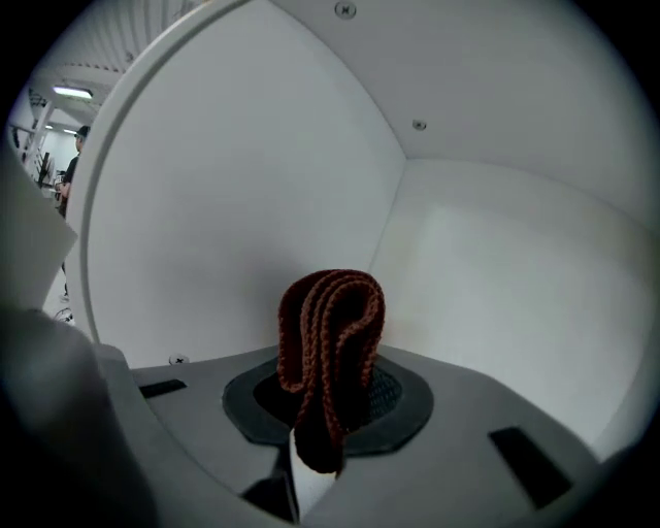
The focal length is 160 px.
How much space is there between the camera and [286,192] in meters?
0.099

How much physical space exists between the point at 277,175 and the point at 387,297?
0.538 feet

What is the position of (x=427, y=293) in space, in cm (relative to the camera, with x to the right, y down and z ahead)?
(10.0, 3.4, 14.8)

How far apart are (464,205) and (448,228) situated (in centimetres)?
3.2

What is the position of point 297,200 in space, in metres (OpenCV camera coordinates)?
(-0.025, -0.044, 0.106)

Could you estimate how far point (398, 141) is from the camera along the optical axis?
0.523 feet

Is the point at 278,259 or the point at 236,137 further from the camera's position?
the point at 278,259

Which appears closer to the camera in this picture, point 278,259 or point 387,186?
point 278,259

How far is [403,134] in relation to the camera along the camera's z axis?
0.486 ft

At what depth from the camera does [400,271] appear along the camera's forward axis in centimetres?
17.1

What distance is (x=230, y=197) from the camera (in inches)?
3.06

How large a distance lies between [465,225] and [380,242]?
100 millimetres

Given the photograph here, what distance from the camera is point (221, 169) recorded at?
0.069 m

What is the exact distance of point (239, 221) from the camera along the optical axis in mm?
85

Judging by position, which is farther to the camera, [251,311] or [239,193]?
[251,311]

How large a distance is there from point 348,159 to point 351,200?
3.7 cm

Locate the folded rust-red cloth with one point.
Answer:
[331,331]

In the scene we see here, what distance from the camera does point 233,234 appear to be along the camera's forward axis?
8.5 centimetres
